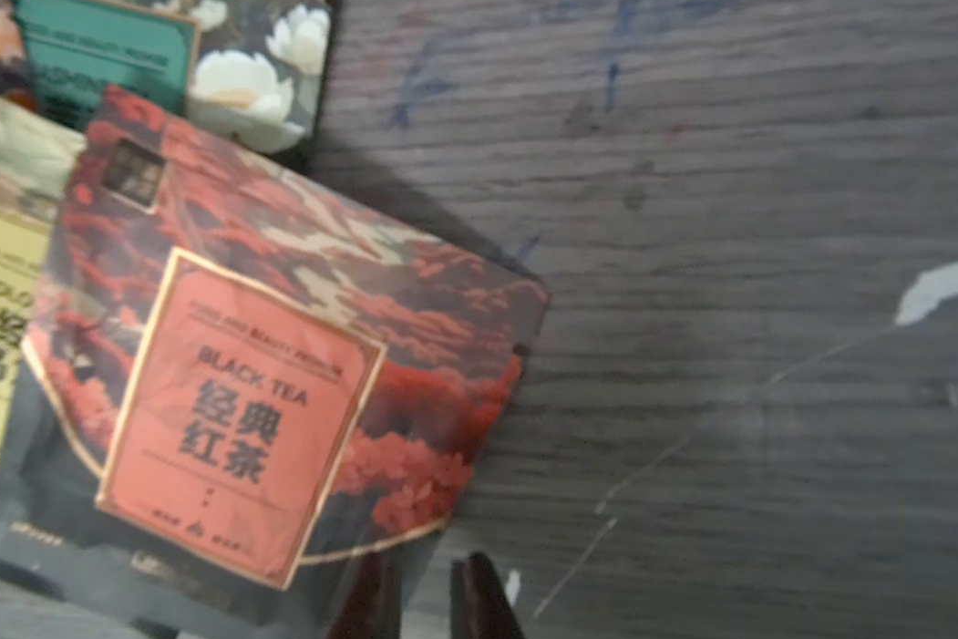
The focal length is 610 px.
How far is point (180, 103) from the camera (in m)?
0.099
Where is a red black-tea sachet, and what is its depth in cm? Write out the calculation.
Pixel: (254, 383)
Edges: (133, 621), (332, 192)
Size in pixels = sqrt((332 - 133)**2 + (621 - 192)**2) = 473 px
Physical size ~ 7.5 cm
Depth = focal length * physical size / size in pixels = 610 * 7.5 / 473 = 9.7 cm
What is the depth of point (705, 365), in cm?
9.4
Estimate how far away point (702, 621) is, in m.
0.100
